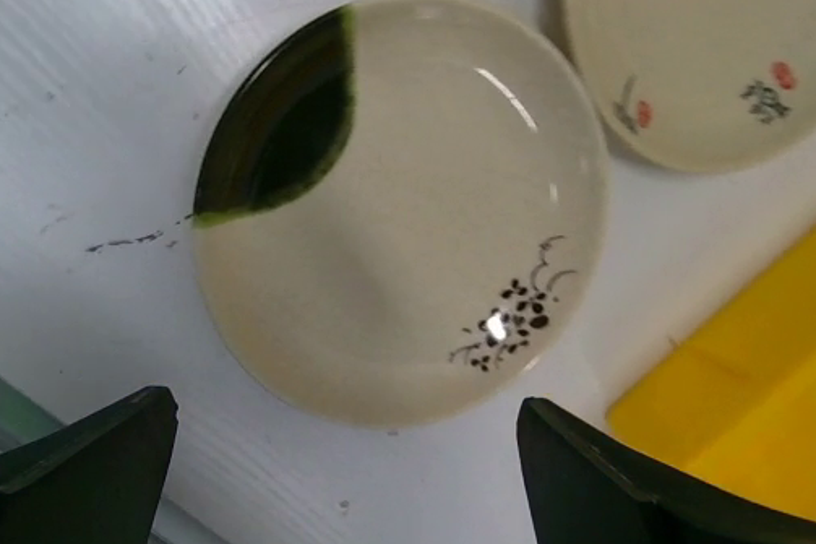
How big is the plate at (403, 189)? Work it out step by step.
True size: about 15.4 cm
Opposite edges: (309, 409), (489, 8)
Size in the image = sqrt((489 - 309)^2 + (409 - 8)^2) = 440 px
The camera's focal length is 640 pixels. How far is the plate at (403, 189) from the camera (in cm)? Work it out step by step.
Distance = focal length * true size / size in the image = 640 * 15.4 / 440 = 22.4 cm
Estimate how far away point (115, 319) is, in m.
0.218
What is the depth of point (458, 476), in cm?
28.6
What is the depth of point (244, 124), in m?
0.196
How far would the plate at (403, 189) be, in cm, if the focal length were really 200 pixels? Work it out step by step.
Distance = focal length * true size / size in the image = 200 * 15.4 / 440 = 7.0 cm
